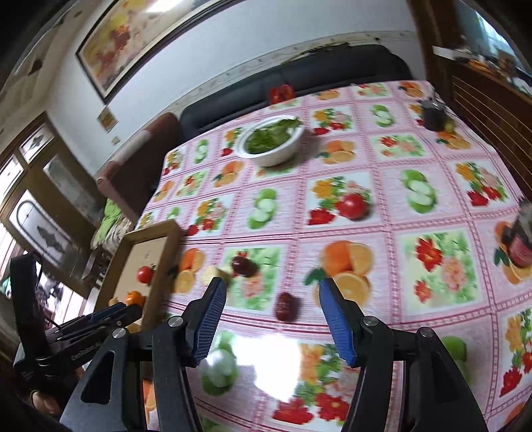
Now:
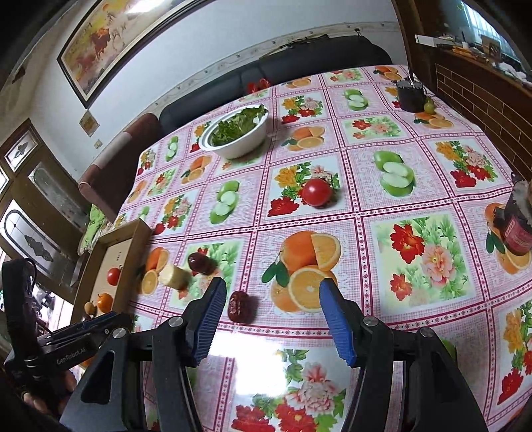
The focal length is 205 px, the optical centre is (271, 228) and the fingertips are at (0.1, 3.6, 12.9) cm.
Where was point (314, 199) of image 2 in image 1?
[350, 212]
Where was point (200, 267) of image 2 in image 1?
[244, 270]
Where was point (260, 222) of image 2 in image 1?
[299, 230]
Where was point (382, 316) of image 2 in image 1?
[407, 315]
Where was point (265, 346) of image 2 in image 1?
[307, 342]
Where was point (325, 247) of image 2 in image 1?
[360, 255]
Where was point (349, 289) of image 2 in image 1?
[381, 292]
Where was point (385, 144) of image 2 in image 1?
[411, 163]
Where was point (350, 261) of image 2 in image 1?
[382, 268]
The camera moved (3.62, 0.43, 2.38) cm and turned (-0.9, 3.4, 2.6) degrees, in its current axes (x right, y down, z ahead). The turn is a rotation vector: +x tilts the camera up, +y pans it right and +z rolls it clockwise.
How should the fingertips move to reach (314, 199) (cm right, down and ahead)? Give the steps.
Match in image 1: (350, 212)
Lens distortion: too large to triangulate
Depth by eye: about 22.4 cm
Right of the camera: about 4.8 cm
Down from the camera: about -3.3 cm
Offset = (right, down, depth) - fingertips = (4.8, -3.3, 22.4) - (0.1, 3.6, 12.9) = (4.7, -6.9, 9.5) cm
Between the fingers? no
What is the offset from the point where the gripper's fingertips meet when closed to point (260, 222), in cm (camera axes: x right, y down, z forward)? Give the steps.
Match in image 1: (299, 230)
Lens distortion: small
With the camera's turn undone = (299, 230) rotated by (0.9, -3.4, -2.6) degrees = (287, 226)
Disparity in x = 287 - 260 = 27 px
Pixels from centre = 287 - 271 = 16 px
Depth = (focal length * move right - pixels from centre * move ahead) / disparity = (205 * 3.62 - 16 * 2.38) / 27 = (742.1 - 38.08) / 27 = 704.02 / 27 = 26.1 cm
Right of the camera = (x - centre x) * depth / focal length = (260 - 271) * 26.1 / 205 = -1.4 cm
Down from the camera = (y - centre y) * depth / focal length = (222 - 228) * 26.1 / 205 = -0.8 cm
Offset = (right, down, depth) - fingertips = (-1.4, -0.8, 26.1) - (0.1, 3.6, 12.9) = (-1.5, -4.4, 13.2) cm
Between the fingers? no
